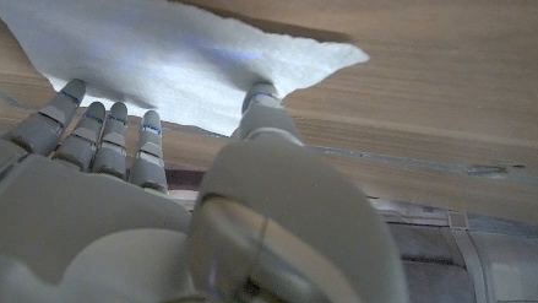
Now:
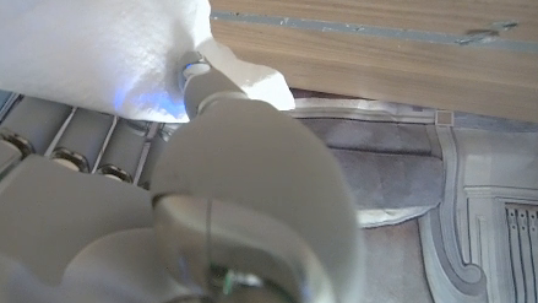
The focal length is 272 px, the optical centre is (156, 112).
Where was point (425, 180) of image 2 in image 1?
[453, 295]
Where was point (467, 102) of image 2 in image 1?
[479, 208]
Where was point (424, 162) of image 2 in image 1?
[447, 272]
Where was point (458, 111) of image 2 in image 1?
[471, 213]
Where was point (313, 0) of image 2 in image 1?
[315, 134]
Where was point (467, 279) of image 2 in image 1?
out of view
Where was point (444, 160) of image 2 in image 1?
[468, 269]
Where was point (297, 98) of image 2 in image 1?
hidden
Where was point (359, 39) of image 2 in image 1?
[363, 161]
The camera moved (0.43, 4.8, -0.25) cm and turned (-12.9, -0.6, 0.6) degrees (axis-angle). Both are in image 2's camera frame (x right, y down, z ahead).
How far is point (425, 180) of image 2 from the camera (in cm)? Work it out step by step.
In image 1: (453, 295)
Lens distortion: small, but non-square pixels can throw off triangulation
Depth ≈ 47.5 cm
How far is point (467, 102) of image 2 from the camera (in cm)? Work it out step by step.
In image 1: (479, 208)
Lens distortion: small, but non-square pixels can throw off triangulation
Depth ≈ 42.0 cm
